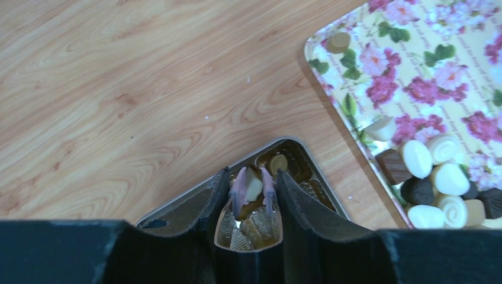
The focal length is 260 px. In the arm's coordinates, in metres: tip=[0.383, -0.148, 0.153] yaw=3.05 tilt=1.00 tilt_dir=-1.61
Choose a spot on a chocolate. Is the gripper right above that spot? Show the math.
Chocolate: pixel (394, 170)
Spot straight below the gripper: (263, 173)
Offset right in the image ≈ 0.137 m
Offset up in the image ≈ 0.005 m
Image right, in the arm's axes = (cos(yaw), sin(yaw)) = (cos(3.05), sin(3.05)) = (-0.996, 0.091)
Image up, in the arm's axes = (-sin(yaw), cos(yaw)) = (-0.091, -0.996)
Move = offset right × image right + offset up × image up = 0.137 × (-0.996, 0.091) + 0.005 × (-0.091, -0.996) = (-0.137, 0.007) m
Goal = tip + move = (0.383, -0.148) + (-0.137, 0.007) = (0.246, -0.141) m
Distance to move = √((-0.137)² + 0.007²) = 0.137 m
Lined up (within 0.02 m)? 0.137 ≥ 0.02, so no
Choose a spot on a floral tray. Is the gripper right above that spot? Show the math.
Floral tray: pixel (415, 72)
Spot straight below the gripper: (263, 173)
Offset right in the image ≈ 0.168 m
Offset up in the image ≈ 0.113 m
Image right, in the arm's axes = (cos(yaw), sin(yaw)) = (cos(3.05), sin(3.05)) = (-0.996, 0.091)
Image up, in the arm's axes = (-sin(yaw), cos(yaw)) = (-0.091, -0.996)
Move = offset right × image right + offset up × image up = 0.168 × (-0.996, 0.091) + 0.113 × (-0.091, -0.996) = (-0.178, -0.097) m
Goal = tip + move = (0.383, -0.148) + (-0.178, -0.097) = (0.205, -0.245) m
Distance to move = √((-0.178)² + (-0.097)²) = 0.203 m
Lined up (within 0.02 m)? 0.203 ≥ 0.02, so no
